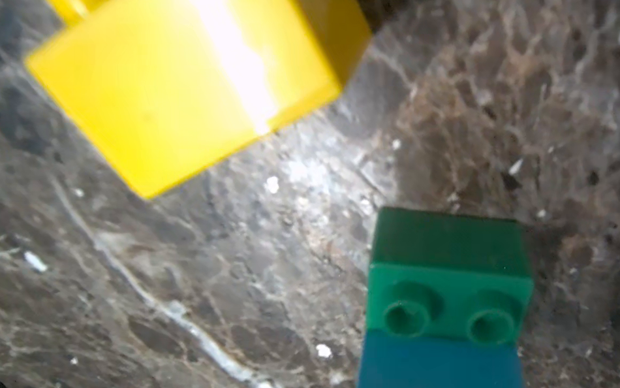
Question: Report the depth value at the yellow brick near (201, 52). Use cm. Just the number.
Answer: 5.6

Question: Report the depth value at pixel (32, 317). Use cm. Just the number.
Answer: 13.6

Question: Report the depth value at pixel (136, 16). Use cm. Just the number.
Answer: 5.6

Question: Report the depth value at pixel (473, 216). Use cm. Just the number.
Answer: 9.1

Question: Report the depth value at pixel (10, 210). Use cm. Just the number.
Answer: 11.8

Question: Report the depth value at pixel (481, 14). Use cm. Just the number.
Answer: 7.3

